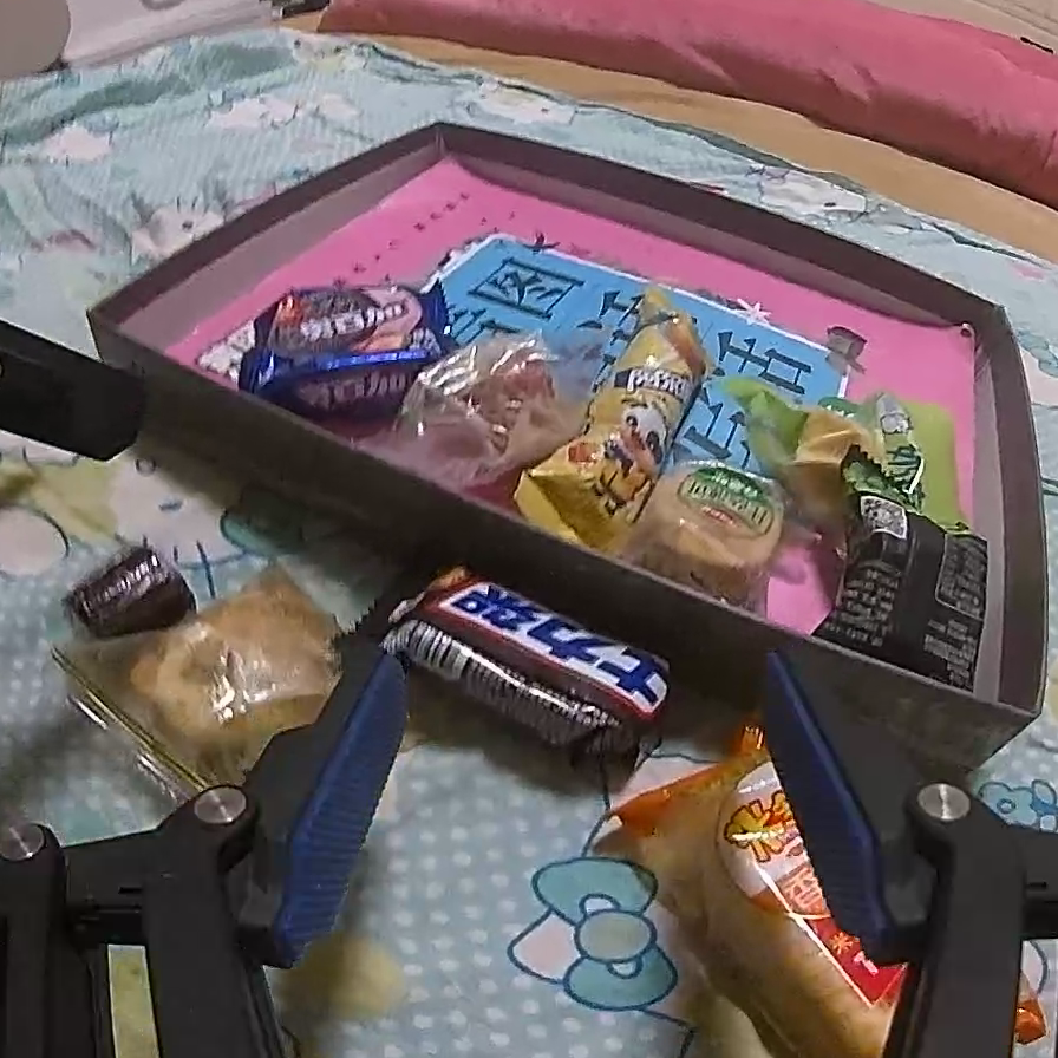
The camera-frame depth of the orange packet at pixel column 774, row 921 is 11.4 cm.
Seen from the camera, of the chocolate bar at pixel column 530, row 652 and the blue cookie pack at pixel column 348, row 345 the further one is the blue cookie pack.
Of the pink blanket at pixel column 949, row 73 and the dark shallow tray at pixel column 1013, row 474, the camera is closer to the dark shallow tray.
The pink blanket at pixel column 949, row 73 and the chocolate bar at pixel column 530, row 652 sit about 67.6 cm from each other.
